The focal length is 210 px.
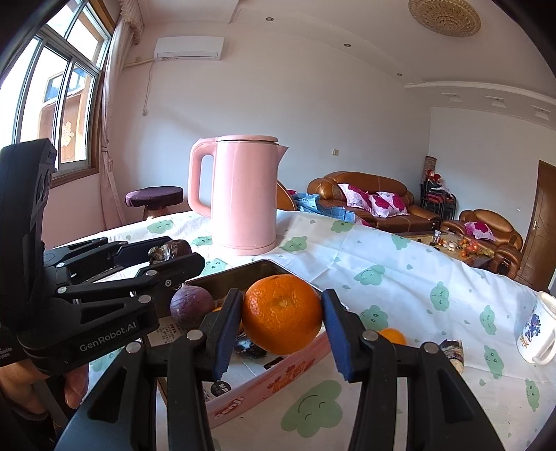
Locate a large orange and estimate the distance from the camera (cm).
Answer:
[282, 314], 10.0 cm

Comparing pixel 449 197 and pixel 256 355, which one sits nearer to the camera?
pixel 256 355

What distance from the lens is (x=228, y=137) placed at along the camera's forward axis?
0.347 m

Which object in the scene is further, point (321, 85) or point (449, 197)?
point (449, 197)

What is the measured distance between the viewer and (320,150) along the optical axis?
2676 mm

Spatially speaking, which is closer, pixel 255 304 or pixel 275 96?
pixel 255 304

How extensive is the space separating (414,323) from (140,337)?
317mm

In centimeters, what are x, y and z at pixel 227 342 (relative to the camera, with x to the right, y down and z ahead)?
(-2.3, 4.4, 8.2)

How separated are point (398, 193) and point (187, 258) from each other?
354.6cm

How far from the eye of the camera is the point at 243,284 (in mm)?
294

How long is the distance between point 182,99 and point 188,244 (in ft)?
8.238

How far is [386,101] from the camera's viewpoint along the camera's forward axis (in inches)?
107.71

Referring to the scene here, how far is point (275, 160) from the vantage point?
38.4 cm

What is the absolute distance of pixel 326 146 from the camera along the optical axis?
2.686 metres

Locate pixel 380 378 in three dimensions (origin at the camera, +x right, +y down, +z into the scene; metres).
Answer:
(0.031, 0.044, 0.051)

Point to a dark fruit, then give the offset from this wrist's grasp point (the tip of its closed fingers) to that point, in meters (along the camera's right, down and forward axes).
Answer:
(192, 306), offset (-0.091, 0.034, 0.070)

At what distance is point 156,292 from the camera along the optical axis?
4.13 inches

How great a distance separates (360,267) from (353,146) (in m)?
2.981

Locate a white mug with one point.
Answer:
(535, 333)

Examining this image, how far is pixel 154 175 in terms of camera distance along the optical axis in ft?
6.690

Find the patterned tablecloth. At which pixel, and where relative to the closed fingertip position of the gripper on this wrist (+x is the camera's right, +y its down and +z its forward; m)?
(382,271), offset (0.190, 0.024, 0.235)
